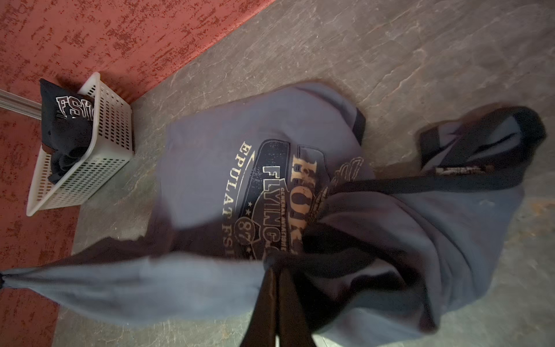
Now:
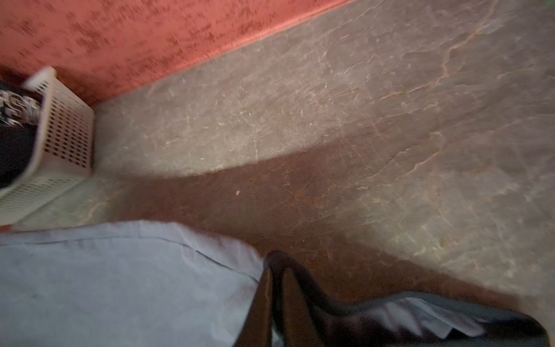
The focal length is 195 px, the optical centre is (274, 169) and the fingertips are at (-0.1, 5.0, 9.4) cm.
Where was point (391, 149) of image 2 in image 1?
[378, 75]
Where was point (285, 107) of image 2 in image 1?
[283, 63]
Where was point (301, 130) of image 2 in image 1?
[298, 79]
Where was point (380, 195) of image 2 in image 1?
[369, 116]
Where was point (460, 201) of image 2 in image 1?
[442, 104]
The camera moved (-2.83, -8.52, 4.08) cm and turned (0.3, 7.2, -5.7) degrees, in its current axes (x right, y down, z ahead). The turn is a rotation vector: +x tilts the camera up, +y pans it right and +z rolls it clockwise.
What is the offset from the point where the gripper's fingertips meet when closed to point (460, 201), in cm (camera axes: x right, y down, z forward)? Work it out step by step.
Match in image 1: (442, 104)
Lens distortion: small, but non-square pixels can throw off triangulation
Depth ~ 21.1 cm
Right of the camera ~ 20.2 cm
Down from the camera ~ 3.3 cm
Offset = (right, down, depth) - fingertips = (20.2, 3.3, 21.1) - (-0.1, 5.0, 9.4) = (20.3, -1.7, 11.7) cm
If I closed now, would that point be between the fingertips? no
